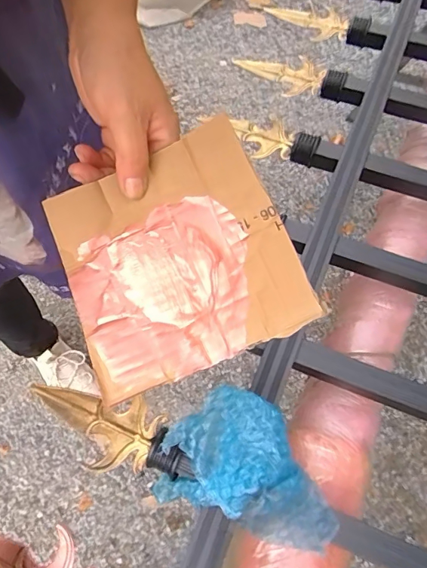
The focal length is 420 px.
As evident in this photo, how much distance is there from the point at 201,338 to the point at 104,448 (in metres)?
0.78

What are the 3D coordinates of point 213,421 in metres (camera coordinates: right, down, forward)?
(0.000, 0.120, 0.369)

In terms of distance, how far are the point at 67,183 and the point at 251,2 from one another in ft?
4.87

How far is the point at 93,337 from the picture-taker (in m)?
0.29

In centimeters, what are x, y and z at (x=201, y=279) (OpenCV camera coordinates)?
(-0.8, -0.3, 29.6)

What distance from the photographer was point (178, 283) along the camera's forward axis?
0.979 ft

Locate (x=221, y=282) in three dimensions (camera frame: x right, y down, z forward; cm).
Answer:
(0.5, -0.1, 29.3)

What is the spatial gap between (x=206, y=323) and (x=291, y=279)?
64mm

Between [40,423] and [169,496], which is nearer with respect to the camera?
[169,496]

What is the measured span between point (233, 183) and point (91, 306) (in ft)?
0.43

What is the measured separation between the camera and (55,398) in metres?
0.42

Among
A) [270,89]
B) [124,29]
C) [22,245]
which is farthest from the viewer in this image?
[270,89]

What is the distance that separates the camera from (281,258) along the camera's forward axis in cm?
28.2

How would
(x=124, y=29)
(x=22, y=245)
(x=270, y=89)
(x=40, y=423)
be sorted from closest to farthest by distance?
(x=124, y=29) → (x=22, y=245) → (x=40, y=423) → (x=270, y=89)

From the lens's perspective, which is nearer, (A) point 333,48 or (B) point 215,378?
(B) point 215,378

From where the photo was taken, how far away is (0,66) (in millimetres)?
334

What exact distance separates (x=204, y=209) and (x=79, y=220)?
0.293 ft

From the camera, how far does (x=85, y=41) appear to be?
27.5 centimetres

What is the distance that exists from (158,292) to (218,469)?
0.548 ft

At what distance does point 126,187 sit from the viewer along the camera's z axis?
0.974 ft

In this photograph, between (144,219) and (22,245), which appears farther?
(22,245)

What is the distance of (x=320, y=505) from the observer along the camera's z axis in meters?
0.36

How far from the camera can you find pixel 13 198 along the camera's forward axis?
387 mm
